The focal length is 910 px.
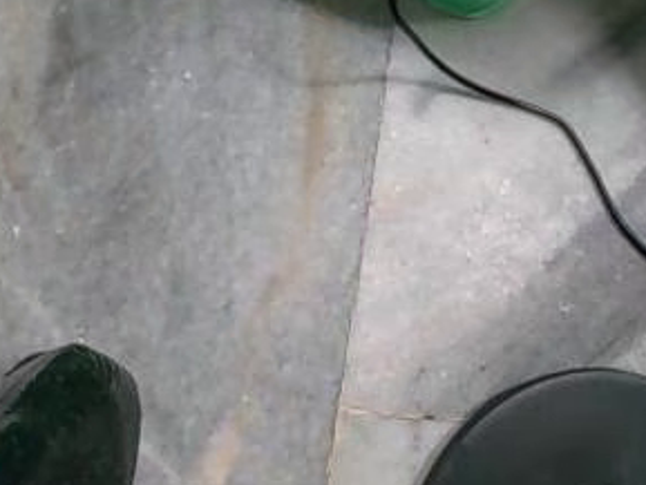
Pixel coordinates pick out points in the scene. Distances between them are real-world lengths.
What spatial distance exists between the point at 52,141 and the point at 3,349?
14.9 cm

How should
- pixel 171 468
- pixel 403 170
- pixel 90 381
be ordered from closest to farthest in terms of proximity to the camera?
pixel 90 381 → pixel 171 468 → pixel 403 170

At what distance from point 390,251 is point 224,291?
4.98 inches

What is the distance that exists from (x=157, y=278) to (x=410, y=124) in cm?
22.2

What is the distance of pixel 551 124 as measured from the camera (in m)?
0.72

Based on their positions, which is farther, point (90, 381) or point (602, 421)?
point (602, 421)

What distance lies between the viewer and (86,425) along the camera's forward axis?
8.3 centimetres

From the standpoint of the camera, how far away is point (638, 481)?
66.5cm

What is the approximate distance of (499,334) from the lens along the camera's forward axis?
68.6cm

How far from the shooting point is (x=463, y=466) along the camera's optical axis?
64.8 centimetres

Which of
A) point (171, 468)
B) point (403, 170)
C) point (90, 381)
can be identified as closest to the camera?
point (90, 381)

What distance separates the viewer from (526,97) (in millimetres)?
716

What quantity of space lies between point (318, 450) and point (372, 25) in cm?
32.1

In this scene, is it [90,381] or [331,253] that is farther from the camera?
[331,253]

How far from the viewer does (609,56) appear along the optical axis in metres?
0.73

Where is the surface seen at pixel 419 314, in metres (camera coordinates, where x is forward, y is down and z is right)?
(0.676, 0.054, 0.072)

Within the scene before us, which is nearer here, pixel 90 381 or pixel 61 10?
pixel 90 381

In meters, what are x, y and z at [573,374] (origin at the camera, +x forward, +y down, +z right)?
(0.679, 0.101, 0.192)

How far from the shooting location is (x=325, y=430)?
651 mm

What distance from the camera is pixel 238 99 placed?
26.61 inches

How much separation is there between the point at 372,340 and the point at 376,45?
0.22m

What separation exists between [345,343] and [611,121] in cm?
28.2

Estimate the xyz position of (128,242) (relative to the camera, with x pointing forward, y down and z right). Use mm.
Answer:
(649, 1, -137)
